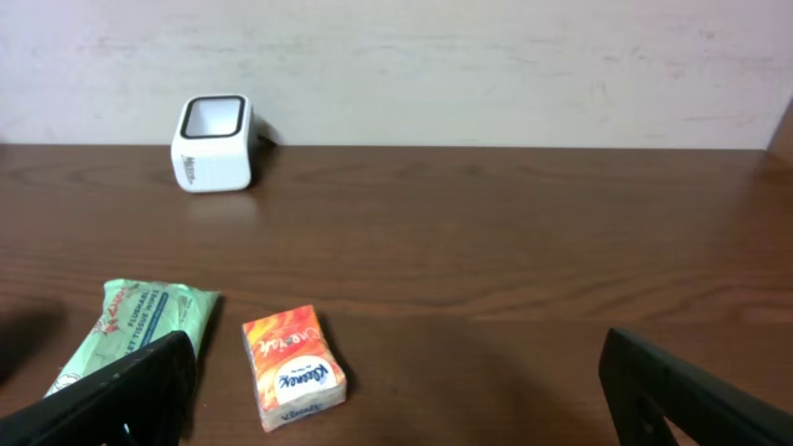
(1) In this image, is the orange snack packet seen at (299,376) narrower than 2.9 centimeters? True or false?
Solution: false
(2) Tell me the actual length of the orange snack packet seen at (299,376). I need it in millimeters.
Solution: approximately 69 millimeters
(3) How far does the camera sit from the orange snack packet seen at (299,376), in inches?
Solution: approximately 9.5 inches
